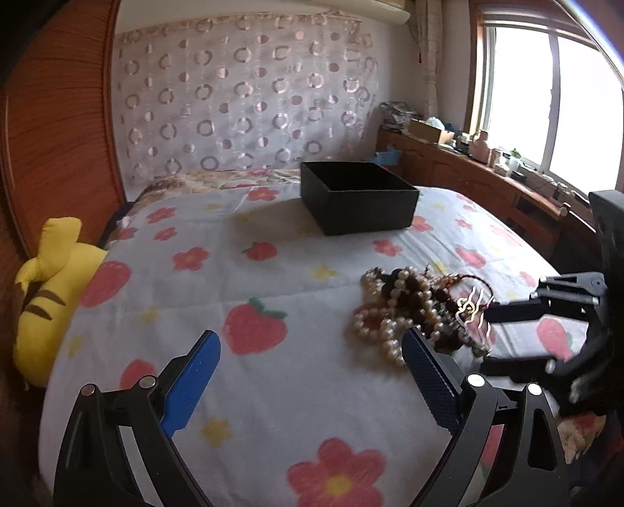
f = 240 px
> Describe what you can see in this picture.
A bed with a white sheet patterned with strawberries and flowers has an open black box and a pile of beaded jewelry on it, with a yellow plush toy on the left, a window and wooden cabinets on the right, and robot grippers in the foreground.
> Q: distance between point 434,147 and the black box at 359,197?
around 167.6 cm
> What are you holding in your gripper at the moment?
My gripper is open and isn't holding anything.
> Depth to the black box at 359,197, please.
around 25.7 cm
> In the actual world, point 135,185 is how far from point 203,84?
around 105.4 cm
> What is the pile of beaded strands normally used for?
They look like jewelry, which is normally worn as decoration.
